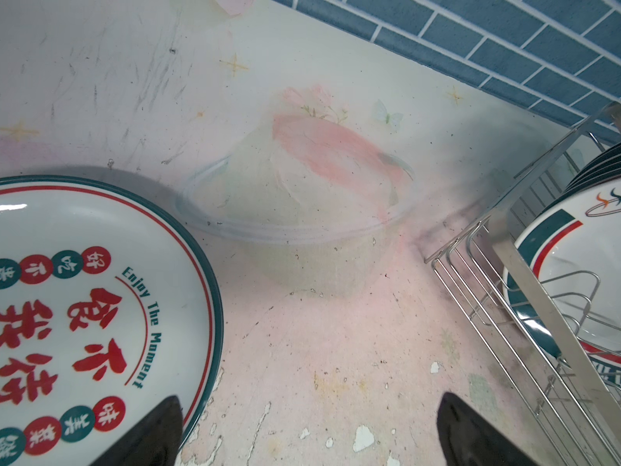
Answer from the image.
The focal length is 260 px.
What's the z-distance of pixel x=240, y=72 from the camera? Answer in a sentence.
As far as I can tell, pixel x=240, y=72 is 29.9 centimetres from the camera.
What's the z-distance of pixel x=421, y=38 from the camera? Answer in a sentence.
As far as I can tell, pixel x=421, y=38 is 41.4 centimetres from the camera.
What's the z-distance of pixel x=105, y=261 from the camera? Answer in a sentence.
As far as I can tell, pixel x=105, y=261 is 18.4 centimetres from the camera.
